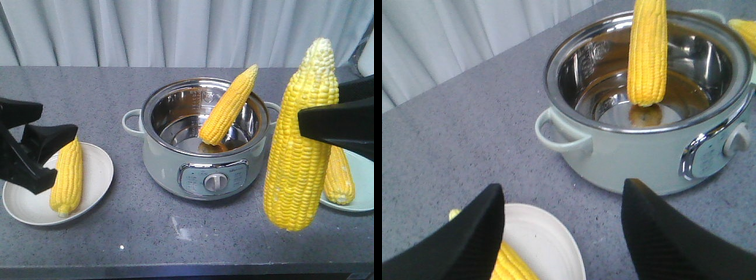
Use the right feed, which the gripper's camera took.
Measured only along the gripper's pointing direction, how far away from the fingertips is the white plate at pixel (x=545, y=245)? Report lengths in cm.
16.9cm ahead.
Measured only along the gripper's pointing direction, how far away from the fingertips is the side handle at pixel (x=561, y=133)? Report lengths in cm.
21.7cm ahead.
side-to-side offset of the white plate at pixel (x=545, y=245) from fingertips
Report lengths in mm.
That's 17mm to the left.
